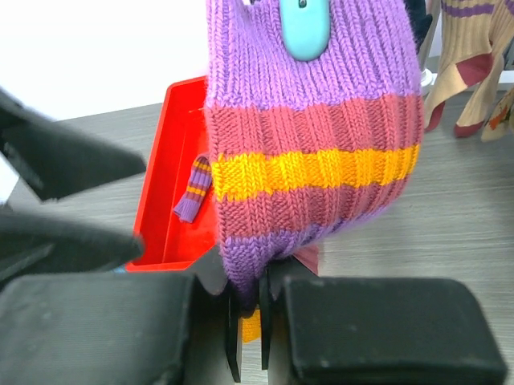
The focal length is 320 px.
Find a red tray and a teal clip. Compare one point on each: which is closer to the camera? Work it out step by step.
Red tray: pixel (175, 244), depth ≈ 56.7 cm
Teal clip: pixel (306, 18), depth ≈ 8.6 cm
Depths: 8.6 < 56.7
Closer: teal clip
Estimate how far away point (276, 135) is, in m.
0.08
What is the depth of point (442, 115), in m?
0.56
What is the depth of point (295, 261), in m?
0.09
